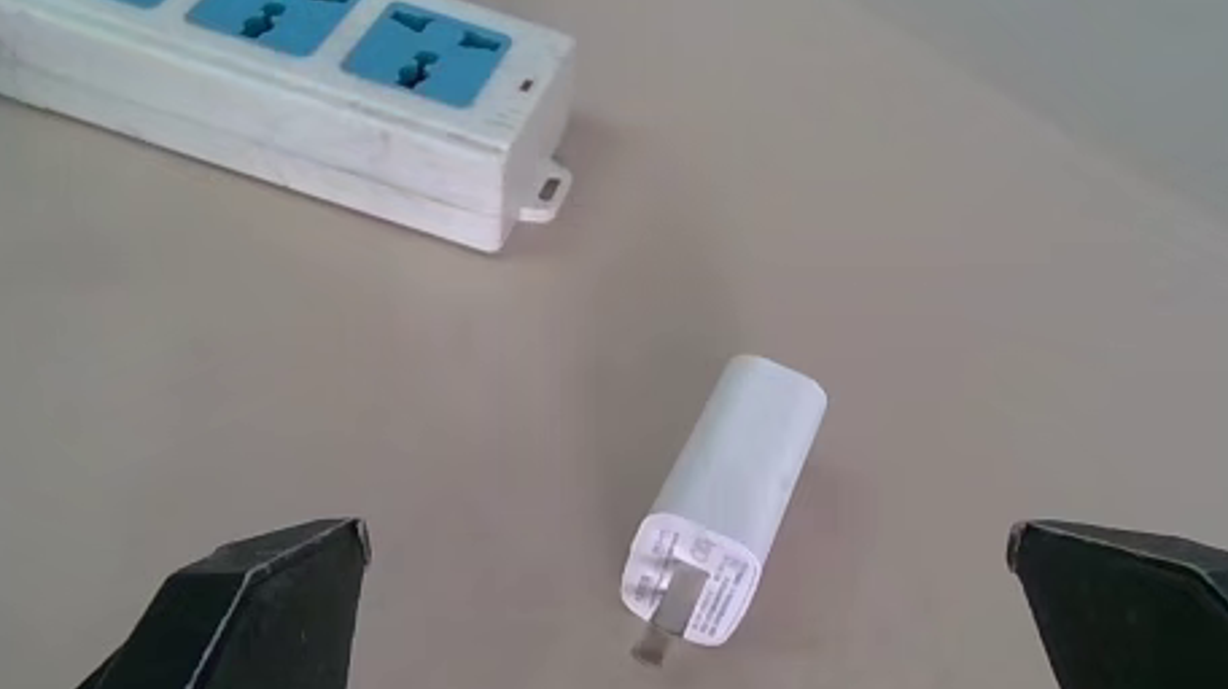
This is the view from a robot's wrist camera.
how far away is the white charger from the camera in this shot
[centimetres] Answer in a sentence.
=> It's roughly 20.0 centimetres from the lens.
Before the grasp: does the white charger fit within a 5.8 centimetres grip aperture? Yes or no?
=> yes
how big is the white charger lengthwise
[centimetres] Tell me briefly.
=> close to 6.0 centimetres
